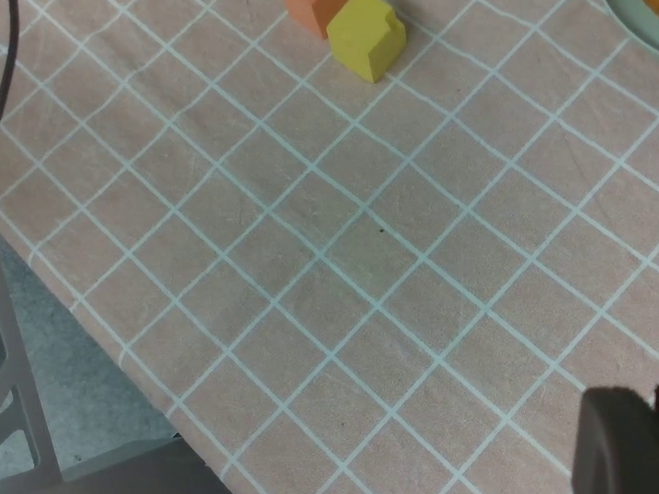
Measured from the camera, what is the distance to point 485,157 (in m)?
0.44

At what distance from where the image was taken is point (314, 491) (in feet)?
1.28

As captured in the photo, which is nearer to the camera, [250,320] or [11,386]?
[250,320]

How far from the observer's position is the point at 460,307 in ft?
1.35

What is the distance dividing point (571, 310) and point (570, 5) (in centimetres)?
20.5

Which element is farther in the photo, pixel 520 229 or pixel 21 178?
pixel 21 178

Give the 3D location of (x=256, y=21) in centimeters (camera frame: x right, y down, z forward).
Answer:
(-5.0, -15.7, 50.8)

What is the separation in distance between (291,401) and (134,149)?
205mm

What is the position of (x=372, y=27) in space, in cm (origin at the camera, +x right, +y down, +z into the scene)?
(2.6, -13.5, 44.6)

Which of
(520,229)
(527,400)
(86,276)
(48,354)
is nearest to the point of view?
(527,400)

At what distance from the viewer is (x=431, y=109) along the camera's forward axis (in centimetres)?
45.9

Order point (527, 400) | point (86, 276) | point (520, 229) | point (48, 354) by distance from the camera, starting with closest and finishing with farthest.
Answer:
point (527, 400)
point (520, 229)
point (86, 276)
point (48, 354)

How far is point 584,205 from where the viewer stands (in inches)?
16.50

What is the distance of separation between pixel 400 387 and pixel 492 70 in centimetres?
21.1

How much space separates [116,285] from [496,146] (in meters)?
0.25

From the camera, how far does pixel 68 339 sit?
128.4cm

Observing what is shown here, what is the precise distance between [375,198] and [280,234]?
0.06 meters

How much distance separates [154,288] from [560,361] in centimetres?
24.6

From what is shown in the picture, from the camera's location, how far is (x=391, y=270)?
42.6 cm

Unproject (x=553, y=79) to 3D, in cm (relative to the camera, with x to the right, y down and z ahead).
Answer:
(14.1, -10.5, 45.1)

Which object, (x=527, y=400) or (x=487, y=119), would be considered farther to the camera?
(x=487, y=119)

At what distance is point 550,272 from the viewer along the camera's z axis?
40.9 centimetres

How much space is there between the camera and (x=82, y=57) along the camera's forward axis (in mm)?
525
